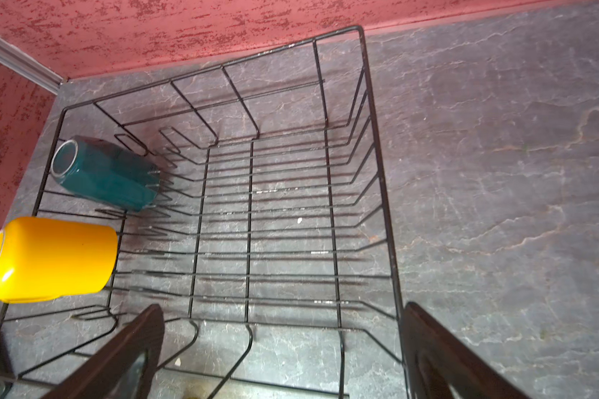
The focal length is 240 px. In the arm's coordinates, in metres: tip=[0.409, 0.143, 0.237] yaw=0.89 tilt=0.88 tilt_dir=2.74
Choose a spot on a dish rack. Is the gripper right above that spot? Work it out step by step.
Dish rack: pixel (259, 250)
Going straight down, the gripper lands at: (336, 296)
Error right in the image ≈ -0.102 m
Error up in the image ≈ 0.053 m
Image right, in the arm's axes = (cos(yaw), sin(yaw)) = (cos(0.89), sin(0.89)) = (0.629, 0.777)
Image up, in the arm's axes = (-sin(yaw), cos(yaw)) = (-0.777, 0.629)
Move = error right · image right + error up · image up = -0.102 · (0.629, 0.777) + 0.053 · (-0.777, 0.629) = (-0.105, -0.046) m
Target = tip + move = (0.409, 0.143) + (-0.105, -0.046) = (0.304, 0.097) m
Length of the move = √((-0.105)² + (-0.046)²) = 0.115 m
Lined up (within 0.02 m)? 0.115 ≥ 0.02, so no
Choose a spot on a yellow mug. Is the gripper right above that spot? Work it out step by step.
Yellow mug: pixel (50, 259)
Going straight down, the gripper lands at: (336, 296)
Error right in the image ≈ -0.280 m
Error up in the image ≈ 0.032 m
Image right, in the arm's axes = (cos(yaw), sin(yaw)) = (cos(0.89), sin(0.89)) = (0.629, 0.777)
Image up, in the arm's axes = (-sin(yaw), cos(yaw)) = (-0.777, 0.629)
Move = error right · image right + error up · image up = -0.280 · (0.629, 0.777) + 0.032 · (-0.777, 0.629) = (-0.201, -0.197) m
Target = tip + move = (0.409, 0.143) + (-0.201, -0.197) = (0.208, -0.054) m
Length of the move = √((-0.201)² + (-0.197)²) = 0.281 m
Lined up (within 0.02 m)? 0.281 ≥ 0.02, so no
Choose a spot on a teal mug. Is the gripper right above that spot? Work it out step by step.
Teal mug: pixel (100, 171)
Going straight down, the gripper lands at: (336, 296)
Error right in the image ≈ -0.271 m
Error up in the image ≈ 0.133 m
Image right, in the arm's axes = (cos(yaw), sin(yaw)) = (cos(0.89), sin(0.89)) = (0.629, 0.777)
Image up, in the arm's axes = (-sin(yaw), cos(yaw)) = (-0.777, 0.629)
Move = error right · image right + error up · image up = -0.271 · (0.629, 0.777) + 0.133 · (-0.777, 0.629) = (-0.274, -0.127) m
Target = tip + move = (0.409, 0.143) + (-0.274, -0.127) = (0.135, 0.016) m
Length of the move = √((-0.274)² + (-0.127)²) = 0.302 m
Lined up (within 0.02 m)? 0.302 ≥ 0.02, so no
